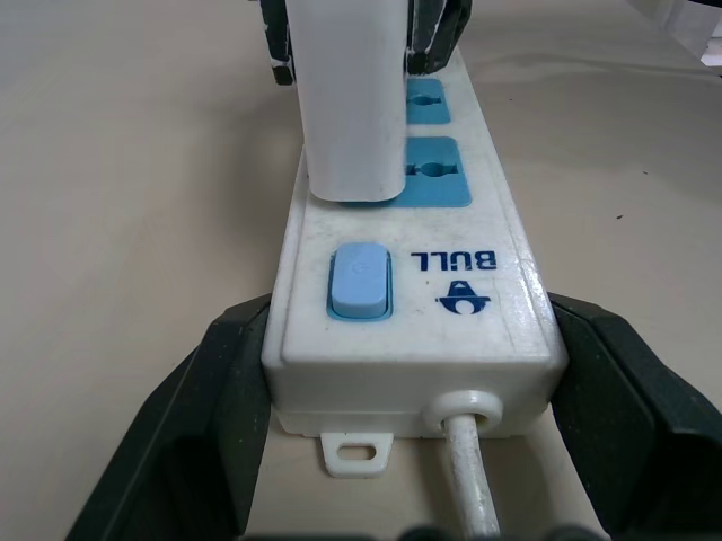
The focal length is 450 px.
From the viewpoint of this photo, the point at (661, 333) is 0.119 meters away.
The photo places the switch at pixel (358, 283) at a depth of 0.088 meters.
The point at (370, 494) lies at a distance from the point at (430, 495) of about 0.013 meters.
The z-distance from the camera to the point at (344, 395) is 0.089 meters.
The estimated depth of the point at (370, 494) from the camera is 0.095 meters.
The point at (329, 472) has a depth from the camera of 0.096 meters.
In this image, the depth of the point at (434, 228) is roughly 0.103 meters.
Looking through the camera, the point at (430, 495) is about 0.094 meters away.
